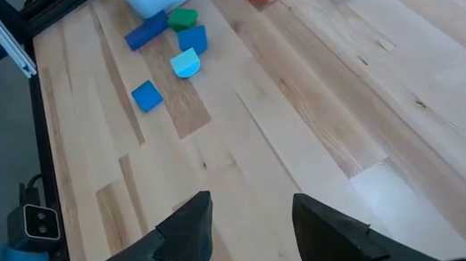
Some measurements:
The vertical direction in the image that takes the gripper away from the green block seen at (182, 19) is down.
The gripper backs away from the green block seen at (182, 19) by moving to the right.
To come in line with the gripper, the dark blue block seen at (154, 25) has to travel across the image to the right.
